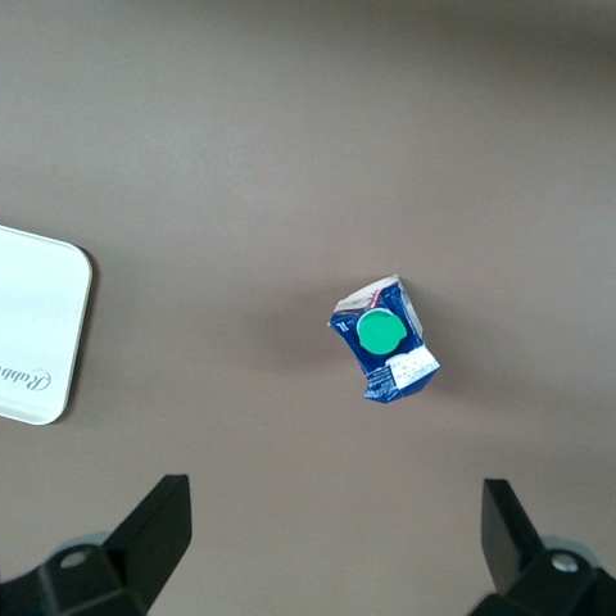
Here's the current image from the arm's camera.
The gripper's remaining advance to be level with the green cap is 21.5cm.
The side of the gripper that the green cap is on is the right.
